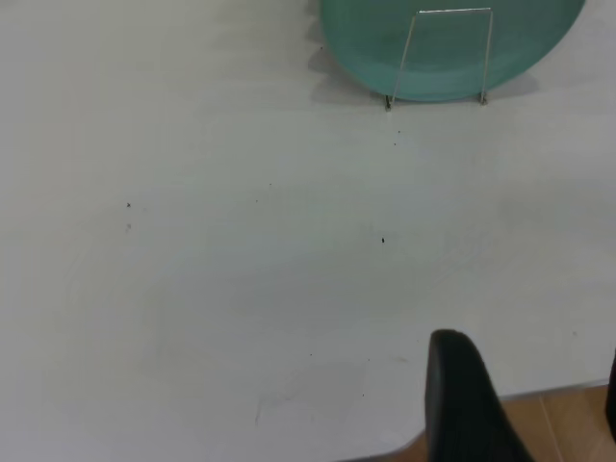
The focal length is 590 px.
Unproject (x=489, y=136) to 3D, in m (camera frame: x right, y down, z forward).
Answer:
(0.152, -0.089, 0.514)

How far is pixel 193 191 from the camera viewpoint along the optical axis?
506 mm

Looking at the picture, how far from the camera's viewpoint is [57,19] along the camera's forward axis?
1.992ft

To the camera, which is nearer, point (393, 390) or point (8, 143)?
point (393, 390)

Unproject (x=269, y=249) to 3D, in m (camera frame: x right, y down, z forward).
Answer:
(-0.036, 0.010, 0.476)

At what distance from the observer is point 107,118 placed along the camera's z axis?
0.546 m

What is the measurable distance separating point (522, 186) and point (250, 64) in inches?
10.78

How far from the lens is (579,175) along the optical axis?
49.1 centimetres

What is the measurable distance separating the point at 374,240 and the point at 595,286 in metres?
0.168

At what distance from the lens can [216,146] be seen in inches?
20.69

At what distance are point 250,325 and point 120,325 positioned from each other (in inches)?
3.94

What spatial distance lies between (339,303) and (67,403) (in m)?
0.210

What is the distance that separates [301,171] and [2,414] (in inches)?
11.55

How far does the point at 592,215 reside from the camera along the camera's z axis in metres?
0.474

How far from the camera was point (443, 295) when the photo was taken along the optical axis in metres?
0.450

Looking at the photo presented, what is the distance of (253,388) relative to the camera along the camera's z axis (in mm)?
426

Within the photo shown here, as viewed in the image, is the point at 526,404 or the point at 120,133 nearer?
the point at 526,404

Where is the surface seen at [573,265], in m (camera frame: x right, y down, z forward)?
(0.198, 0.021, 0.456)

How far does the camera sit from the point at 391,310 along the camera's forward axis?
1.466ft

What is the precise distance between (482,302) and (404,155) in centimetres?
14.5
